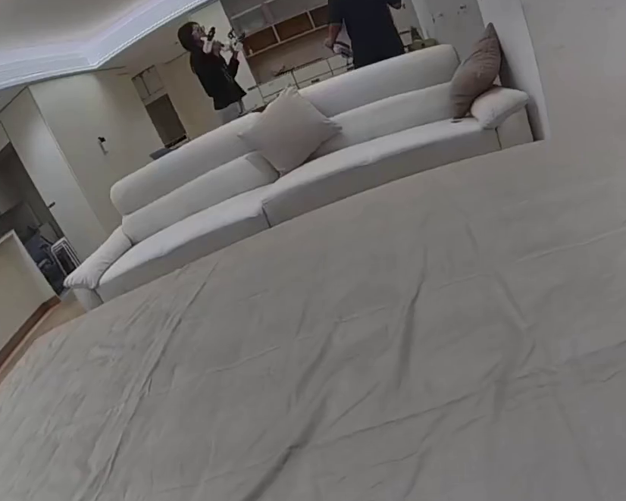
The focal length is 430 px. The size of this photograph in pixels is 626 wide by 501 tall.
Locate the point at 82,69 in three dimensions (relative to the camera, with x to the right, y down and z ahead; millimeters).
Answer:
(-3170, -2653, 5276)

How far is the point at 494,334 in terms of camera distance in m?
0.438

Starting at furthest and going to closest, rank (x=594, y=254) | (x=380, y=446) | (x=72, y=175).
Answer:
(x=72, y=175) > (x=594, y=254) > (x=380, y=446)

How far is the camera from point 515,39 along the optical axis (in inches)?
65.28

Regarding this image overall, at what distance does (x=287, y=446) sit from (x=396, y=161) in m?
1.695

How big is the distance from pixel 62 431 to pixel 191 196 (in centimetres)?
213.0

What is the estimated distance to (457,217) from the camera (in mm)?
750

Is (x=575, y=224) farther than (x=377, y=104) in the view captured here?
No

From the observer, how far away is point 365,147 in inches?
87.13

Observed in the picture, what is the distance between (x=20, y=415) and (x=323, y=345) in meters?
0.839

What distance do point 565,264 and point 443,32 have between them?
3.463 metres

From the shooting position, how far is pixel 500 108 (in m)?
1.754

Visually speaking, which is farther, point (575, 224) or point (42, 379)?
point (42, 379)

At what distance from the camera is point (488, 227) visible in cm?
66.9

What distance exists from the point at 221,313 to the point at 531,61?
1614mm

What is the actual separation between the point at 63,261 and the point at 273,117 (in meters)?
4.158

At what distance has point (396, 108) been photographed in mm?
2335

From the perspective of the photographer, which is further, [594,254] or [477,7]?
[477,7]

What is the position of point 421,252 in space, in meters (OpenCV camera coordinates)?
(0.172, -0.001, 0.678)

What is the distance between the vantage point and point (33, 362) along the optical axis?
1190 mm

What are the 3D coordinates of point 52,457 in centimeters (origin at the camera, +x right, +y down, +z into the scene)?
(-47.1, 32.1, 61.2)

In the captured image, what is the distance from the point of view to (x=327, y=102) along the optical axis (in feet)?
8.099

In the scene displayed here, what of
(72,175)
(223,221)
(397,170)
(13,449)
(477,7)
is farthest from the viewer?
(72,175)
